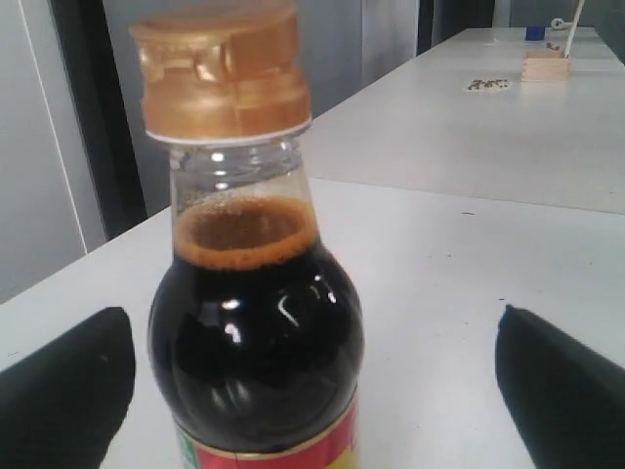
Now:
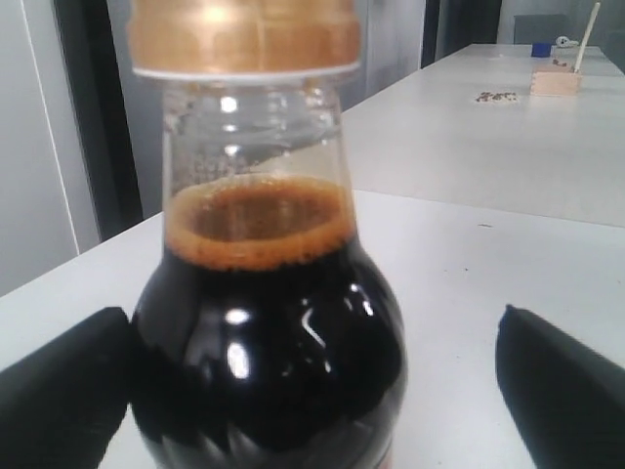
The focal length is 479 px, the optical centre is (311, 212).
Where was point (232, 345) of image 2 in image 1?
[228, 324]
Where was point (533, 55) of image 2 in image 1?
[527, 39]
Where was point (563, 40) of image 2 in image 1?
[558, 22]
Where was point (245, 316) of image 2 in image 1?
[236, 302]
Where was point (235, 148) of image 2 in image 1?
[224, 185]
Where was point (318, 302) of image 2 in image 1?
[290, 291]
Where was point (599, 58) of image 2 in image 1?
[592, 39]
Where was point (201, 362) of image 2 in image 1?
[205, 336]
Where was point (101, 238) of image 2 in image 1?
[106, 233]
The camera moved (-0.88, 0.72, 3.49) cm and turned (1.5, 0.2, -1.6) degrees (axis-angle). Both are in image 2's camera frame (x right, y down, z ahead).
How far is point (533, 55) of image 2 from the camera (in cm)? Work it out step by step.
In image 1: (527, 39)
Lens distortion: small
With the camera's turn undone = (527, 39) rotated by (-1.5, -0.2, 1.6) degrees = (528, 59)
Parallax in x = 528 - 533 = -5 px, too small to triangulate
Depth ≈ 218.5 cm
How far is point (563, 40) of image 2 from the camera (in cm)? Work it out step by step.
In image 1: (558, 22)
Lens distortion: small
With the camera's turn undone = (558, 22) rotated by (-1.5, -0.2, 1.6) degrees = (558, 44)
Parallax in x = 558 - 563 = -5 px, too small to triangulate
Depth ≈ 259.1 cm
